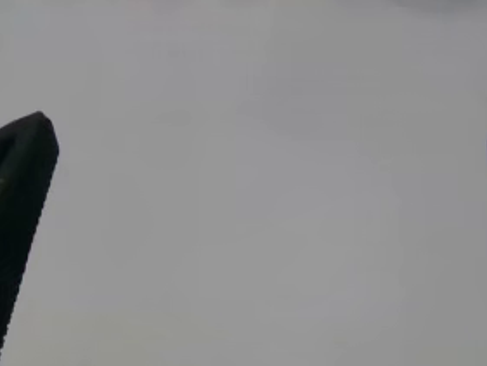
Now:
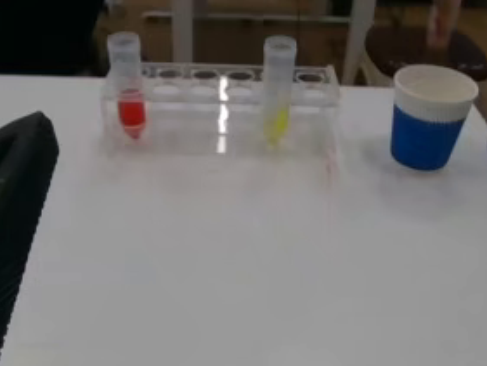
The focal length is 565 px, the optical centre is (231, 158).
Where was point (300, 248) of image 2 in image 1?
[300, 43]
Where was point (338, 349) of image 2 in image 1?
[346, 127]
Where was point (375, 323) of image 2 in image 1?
[385, 105]
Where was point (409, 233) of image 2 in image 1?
[421, 29]
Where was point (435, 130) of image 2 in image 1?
out of view
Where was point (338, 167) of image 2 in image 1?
out of view
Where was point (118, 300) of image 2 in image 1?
[97, 90]
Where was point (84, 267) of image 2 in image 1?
[57, 62]
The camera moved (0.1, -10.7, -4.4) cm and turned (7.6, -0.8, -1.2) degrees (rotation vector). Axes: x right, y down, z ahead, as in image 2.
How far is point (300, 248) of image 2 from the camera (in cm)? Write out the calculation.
Match in image 1: (300, 43)
Lens distortion: small
Corrected for the turn = (300, 43) rotated by (-7.6, 0.8, 1.2) degrees = (308, 121)
Shift in y = 121 - 248 = -127 px
Pixels from centre = 121 - 158 = -37 px
Depth = (focal length * move down - pixels from centre * move ahead) / shift = (565 * (-10.7) - (-37) * (-4.4)) / (-127) = (-6045.5 - 162.8) / (-127) = -6208.3 / (-127) = 48.9 cm
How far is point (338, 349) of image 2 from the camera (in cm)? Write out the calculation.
Match in image 1: (346, 127)
Lens distortion: small
Corrected for the turn = (346, 127) rotated by (-7.6, 0.8, 1.2) degrees = (354, 205)
Shift in y = 205 - 349 = -144 px
Pixels from centre = 205 - 158 = 47 px
Depth = (focal length * move down - pixels from centre * move ahead) / shift = (565 * (-10.7) - 47 * (-4.4)) / (-144) = (-6045.5 - (-206.8)) / (-144) = -5838.7 / (-144) = 40.5 cm
